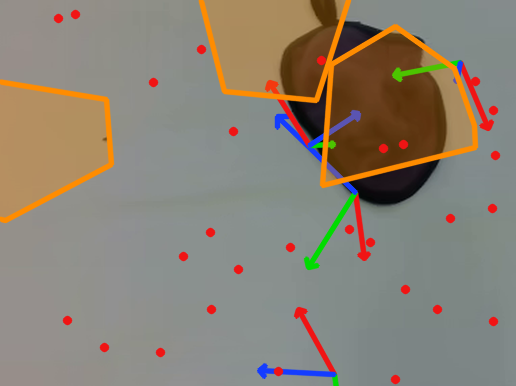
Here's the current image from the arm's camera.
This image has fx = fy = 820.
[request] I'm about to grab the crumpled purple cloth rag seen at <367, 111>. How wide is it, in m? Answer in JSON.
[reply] {"value_m": 0.144}
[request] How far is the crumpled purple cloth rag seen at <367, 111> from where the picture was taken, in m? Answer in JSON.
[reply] {"value_m": 0.583}
